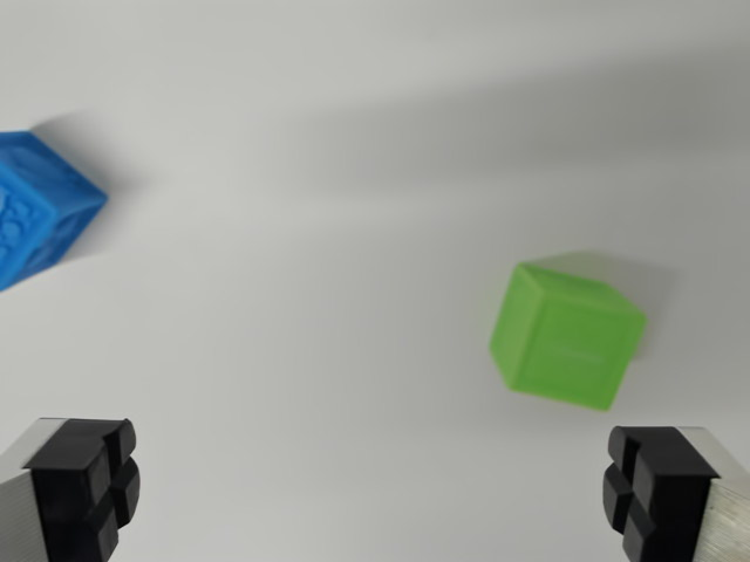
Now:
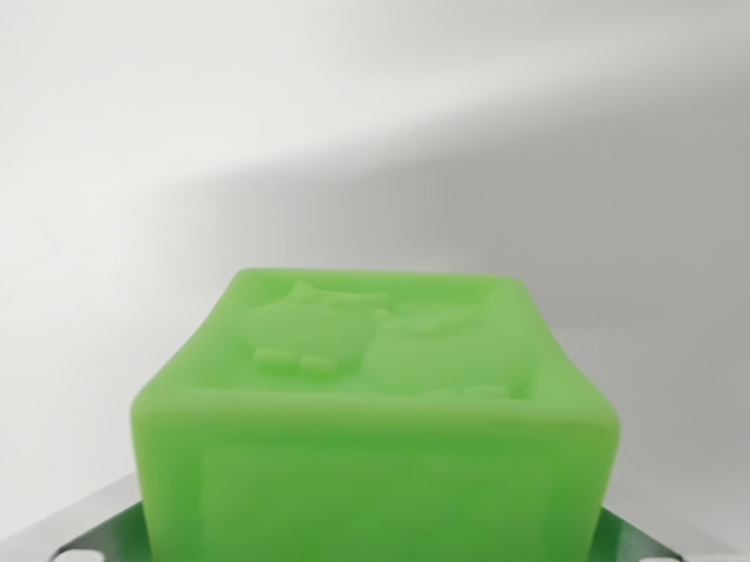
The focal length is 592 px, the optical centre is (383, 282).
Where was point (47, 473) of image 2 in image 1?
[279, 386]
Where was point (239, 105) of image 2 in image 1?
[423, 192]
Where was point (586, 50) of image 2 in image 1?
[606, 178]
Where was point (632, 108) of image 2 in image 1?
[628, 209]
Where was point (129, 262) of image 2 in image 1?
[349, 269]
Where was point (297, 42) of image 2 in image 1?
[458, 163]
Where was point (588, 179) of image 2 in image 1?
[602, 243]
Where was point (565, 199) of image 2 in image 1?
[589, 253]
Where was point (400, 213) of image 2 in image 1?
[500, 254]
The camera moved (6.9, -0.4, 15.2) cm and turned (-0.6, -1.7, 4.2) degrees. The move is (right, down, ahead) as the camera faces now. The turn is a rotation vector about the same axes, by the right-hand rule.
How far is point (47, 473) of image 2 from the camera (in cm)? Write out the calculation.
In image 1: (279, 386)
Lens distortion: small
Corrected for the turn = (279, 386) rotated by (0.6, 1.7, -4.2) degrees = (305, 386)
Parallax in x = 305 − 47 = 258 px
Pixels from centre = 305 − 383 = -78 px
Depth = (focal length × move right − pixels from centre × move ahead) ÷ parallax = (592 × 6.9 − (-78) × 15.2) ÷ 258 = (4084.8 − (-1185.6)) ÷ 258 = 5270.4 ÷ 258 = 20.4 cm
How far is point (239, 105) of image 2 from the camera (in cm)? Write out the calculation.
In image 1: (423, 192)
Lens distortion: small
Corrected for the turn = (423, 192) rotated by (0.6, 1.7, -4.2) degrees = (434, 182)
Parallax in x = 434 − 239 = 195 px
Pixels from centre = 434 − 383 = 51 px
Depth = (focal length × move right − pixels from centre × move ahead) ÷ parallax = (592 × 6.9 − 51 × 15.2) ÷ 195 = (4084.8 − 775.2) ÷ 195 = 3309.6 ÷ 195 = 17.0 cm
